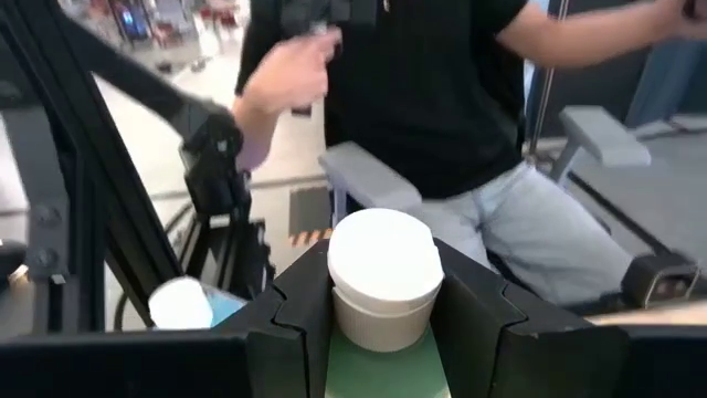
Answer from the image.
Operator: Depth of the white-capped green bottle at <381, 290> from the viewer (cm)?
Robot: 7.7 centimeters
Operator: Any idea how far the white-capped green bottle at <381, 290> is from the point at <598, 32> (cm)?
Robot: 64.9 centimeters
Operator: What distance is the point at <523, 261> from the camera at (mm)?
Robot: 725 millimeters
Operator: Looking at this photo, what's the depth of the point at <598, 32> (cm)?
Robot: 54.0 centimeters
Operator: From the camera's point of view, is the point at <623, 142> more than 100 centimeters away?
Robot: No
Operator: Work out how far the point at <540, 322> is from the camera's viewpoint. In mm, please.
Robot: 61 millimeters
